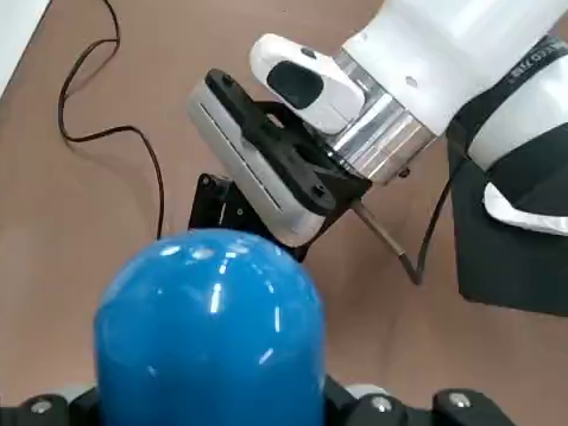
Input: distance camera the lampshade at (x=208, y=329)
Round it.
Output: 0.09 meters
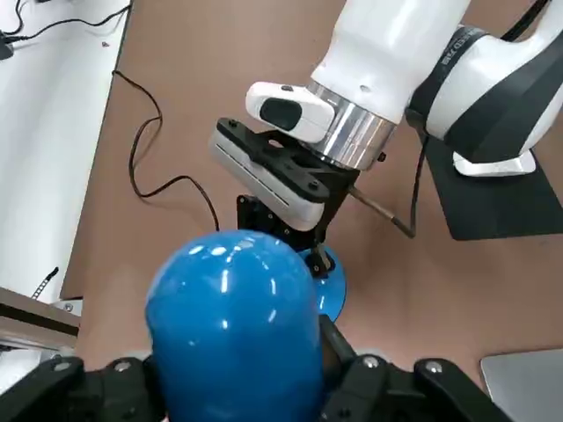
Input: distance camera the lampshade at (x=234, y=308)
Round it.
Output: 0.09 meters
